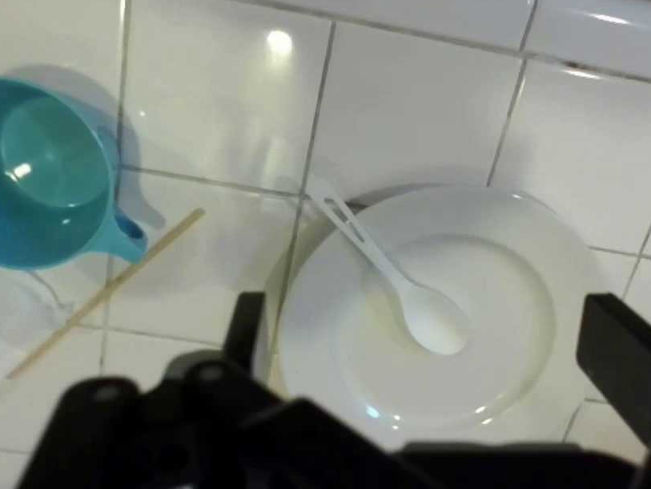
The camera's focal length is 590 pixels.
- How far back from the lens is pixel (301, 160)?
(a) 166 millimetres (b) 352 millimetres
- b
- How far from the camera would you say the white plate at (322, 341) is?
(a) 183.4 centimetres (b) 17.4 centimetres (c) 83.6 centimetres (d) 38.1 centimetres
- d
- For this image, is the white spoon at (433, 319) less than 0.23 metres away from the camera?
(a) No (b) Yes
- a
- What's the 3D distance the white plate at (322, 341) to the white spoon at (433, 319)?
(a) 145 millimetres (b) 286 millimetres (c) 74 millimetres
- c
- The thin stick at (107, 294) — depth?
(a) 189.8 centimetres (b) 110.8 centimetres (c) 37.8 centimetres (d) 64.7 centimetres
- c
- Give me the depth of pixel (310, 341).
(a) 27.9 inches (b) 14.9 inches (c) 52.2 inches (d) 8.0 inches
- b
